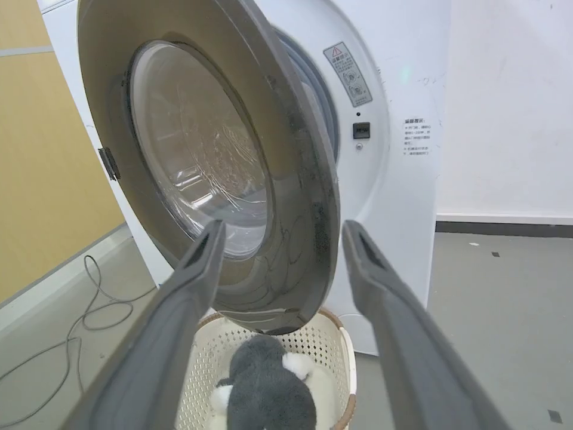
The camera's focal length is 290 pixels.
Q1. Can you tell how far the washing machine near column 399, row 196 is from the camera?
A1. 40.7 cm

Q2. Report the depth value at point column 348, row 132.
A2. 40.6 cm

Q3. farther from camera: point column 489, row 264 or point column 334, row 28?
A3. point column 489, row 264

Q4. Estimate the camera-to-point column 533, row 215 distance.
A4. 82.9 cm

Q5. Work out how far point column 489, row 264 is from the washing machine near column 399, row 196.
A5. 58.3 cm

